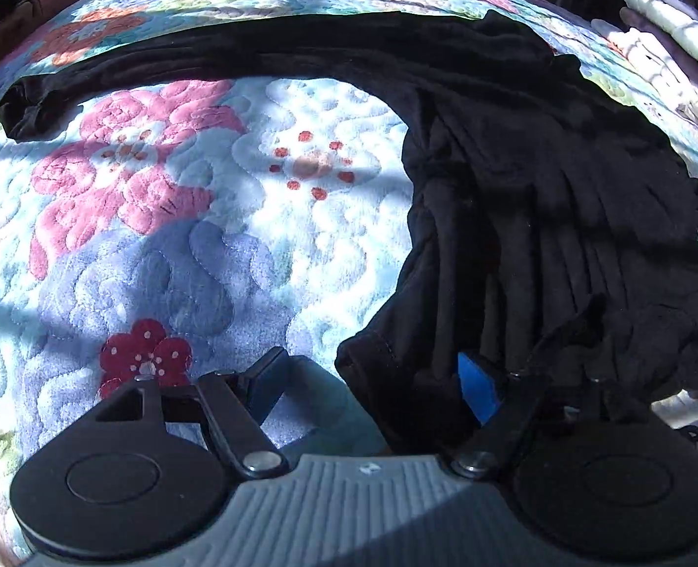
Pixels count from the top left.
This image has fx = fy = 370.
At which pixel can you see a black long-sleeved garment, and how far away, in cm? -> (535, 201), 20.9 cm
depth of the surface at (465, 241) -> 17.5 cm
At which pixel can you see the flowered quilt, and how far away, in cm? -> (176, 221), 17.3 cm
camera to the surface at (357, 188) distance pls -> 19.7 cm
